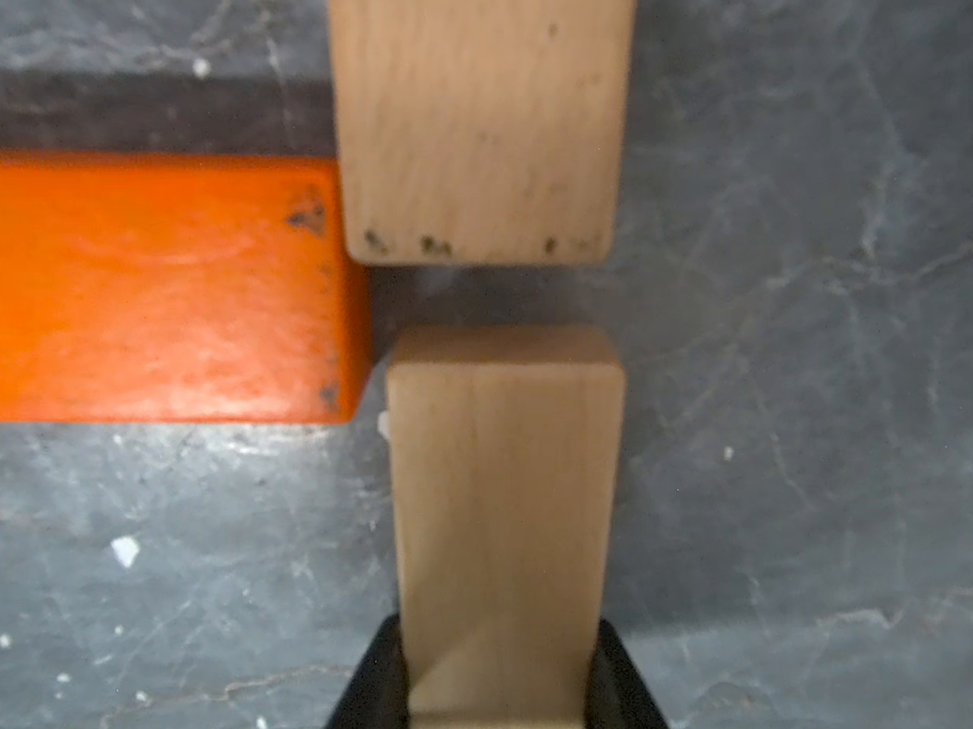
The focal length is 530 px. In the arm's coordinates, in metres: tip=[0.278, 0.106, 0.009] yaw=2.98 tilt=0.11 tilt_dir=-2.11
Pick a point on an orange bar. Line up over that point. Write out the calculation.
Orange bar: at (8, 287)
Where the gripper would land: (505, 642)
Offset right in the picture ≈ -0.056 m
Offset up in the picture ≈ 0.066 m
Picture right, in the arm's axes = (cos(yaw), sin(yaw)) = (cos(2.98), sin(2.98)) = (-0.987, 0.161)
Picture up, in the arm's axes = (-sin(yaw), cos(yaw)) = (-0.161, -0.987)
Move = offset right · picture right + offset up · picture up = -0.056 · (-0.987, 0.161) + 0.066 · (-0.161, -0.987) = (0.045, -0.074) m
New position = tip + move = (0.278, 0.106) + (0.045, -0.074) = (0.323, 0.032) m
Length of the move = √(0.045² + (-0.074)²) = 0.087 m
Lined up before the move (within 0.02 m)? 0.087 ≥ 0.02, so no
